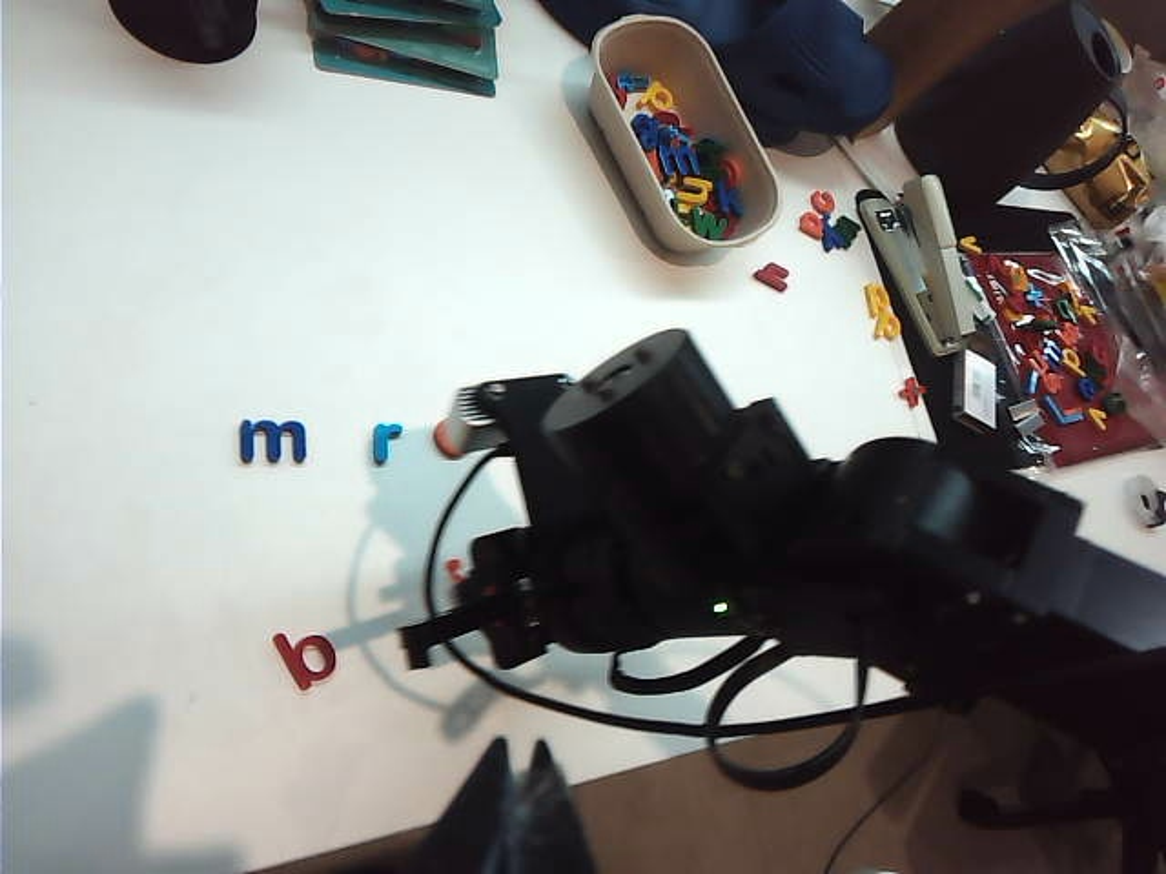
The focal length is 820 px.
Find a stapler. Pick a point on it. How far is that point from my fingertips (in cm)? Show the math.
Where the fingertips would meet: at (517, 770), depth ≈ 9.5 cm
Stapler: at (913, 232), depth ≈ 75.3 cm
Ahead = object depth - fingertip depth = 75.3 - 9.5 = 65.8 cm
Right of the fingertips ≈ 29.5 cm
Down from the fingertips ≈ -22.6 cm
Total distance = √(ahead² + right² + down²) = √(65.8² + 29.5² + (-22.6)²) = 75.6 cm
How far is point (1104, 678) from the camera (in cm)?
21.8
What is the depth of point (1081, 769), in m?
1.763
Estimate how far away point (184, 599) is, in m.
0.414
